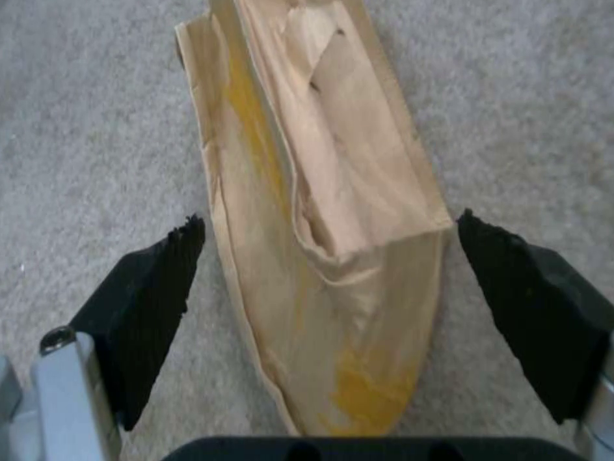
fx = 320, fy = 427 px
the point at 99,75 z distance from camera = 8.5 inches
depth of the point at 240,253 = 5.6 inches
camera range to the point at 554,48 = 5.3 inches
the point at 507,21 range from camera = 5.7 inches
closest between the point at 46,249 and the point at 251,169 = The point at 251,169
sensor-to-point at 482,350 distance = 4.8 inches
